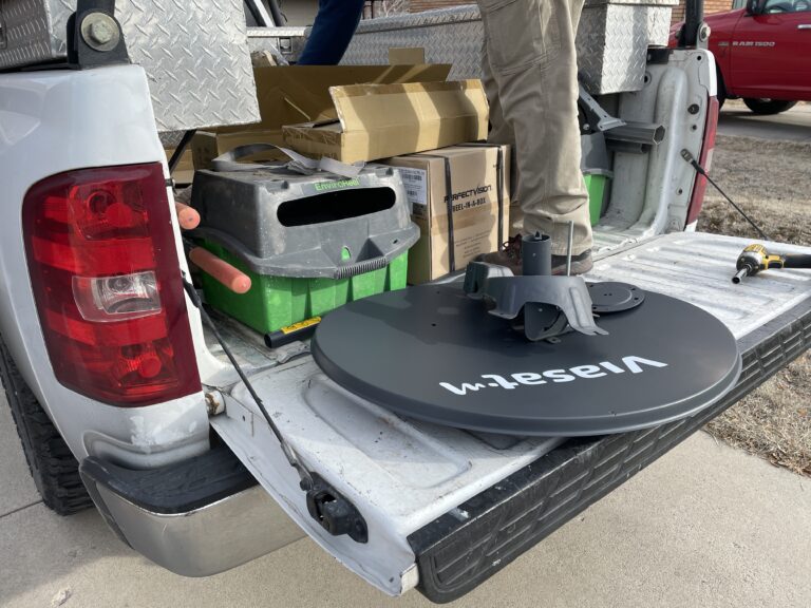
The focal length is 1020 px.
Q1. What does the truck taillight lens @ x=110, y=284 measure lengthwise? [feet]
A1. It measures roughly 1.2 feet.

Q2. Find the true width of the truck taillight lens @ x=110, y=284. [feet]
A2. 0.7 feet or so.

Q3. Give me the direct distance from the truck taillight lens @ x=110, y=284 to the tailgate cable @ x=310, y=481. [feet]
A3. About 1.4 feet, straight-line.

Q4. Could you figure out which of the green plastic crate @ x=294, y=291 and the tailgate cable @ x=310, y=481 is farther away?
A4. I think the green plastic crate.

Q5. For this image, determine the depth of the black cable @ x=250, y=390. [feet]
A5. About 5.3 feet.

